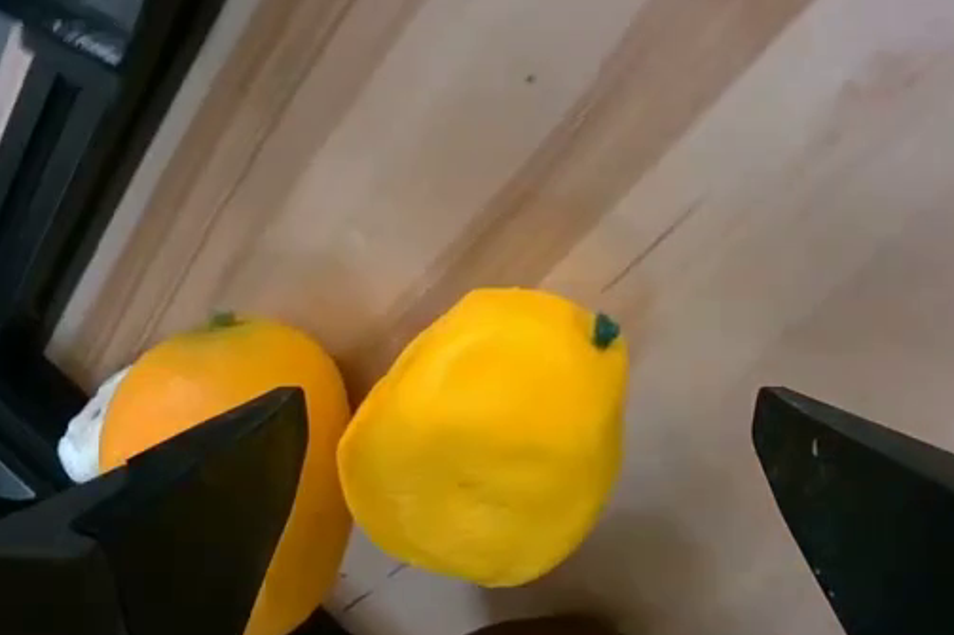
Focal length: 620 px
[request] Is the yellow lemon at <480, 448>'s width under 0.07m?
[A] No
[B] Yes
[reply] [B] Yes
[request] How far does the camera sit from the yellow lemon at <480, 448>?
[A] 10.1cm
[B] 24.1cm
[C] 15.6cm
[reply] [A] 10.1cm
